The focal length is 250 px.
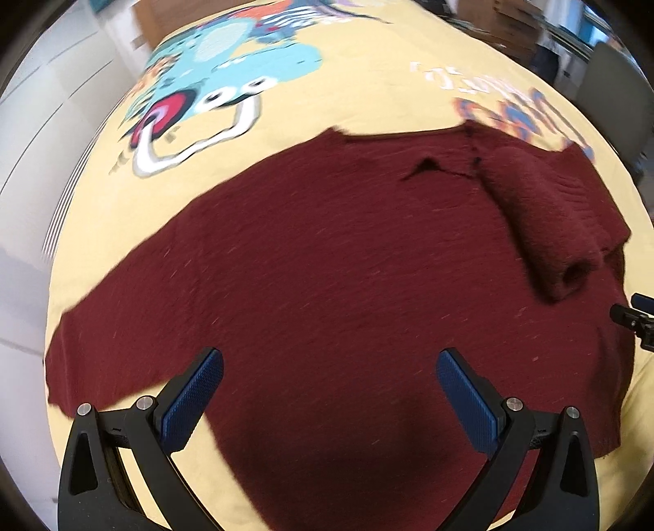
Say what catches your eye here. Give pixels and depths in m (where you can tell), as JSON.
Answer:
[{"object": "turquoise cartoon dinosaur", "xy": [229, 69]}, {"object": "yellow cartoon-print cloth", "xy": [367, 81], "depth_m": 0.323}, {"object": "dark maroon knit sweater", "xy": [327, 253], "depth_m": 0.213}]

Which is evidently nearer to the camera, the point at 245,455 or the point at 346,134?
the point at 245,455

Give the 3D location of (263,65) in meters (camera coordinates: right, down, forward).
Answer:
(-0.147, -0.467, 0.397)

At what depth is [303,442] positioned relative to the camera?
0.17m

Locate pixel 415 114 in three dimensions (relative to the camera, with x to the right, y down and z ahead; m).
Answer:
(0.117, -0.222, 0.280)

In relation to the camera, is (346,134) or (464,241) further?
(346,134)

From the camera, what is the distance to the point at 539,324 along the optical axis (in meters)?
0.17

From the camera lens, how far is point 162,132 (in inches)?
13.48

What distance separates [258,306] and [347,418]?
0.377ft

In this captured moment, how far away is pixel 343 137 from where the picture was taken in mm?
244

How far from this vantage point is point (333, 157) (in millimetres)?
239

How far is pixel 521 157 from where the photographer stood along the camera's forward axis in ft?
0.64

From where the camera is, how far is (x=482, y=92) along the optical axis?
308mm

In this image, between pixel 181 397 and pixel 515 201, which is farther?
pixel 515 201

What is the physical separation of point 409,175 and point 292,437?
0.26 meters

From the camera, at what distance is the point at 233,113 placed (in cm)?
32.2

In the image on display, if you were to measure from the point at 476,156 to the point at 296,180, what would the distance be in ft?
0.69

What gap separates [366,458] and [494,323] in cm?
15.2
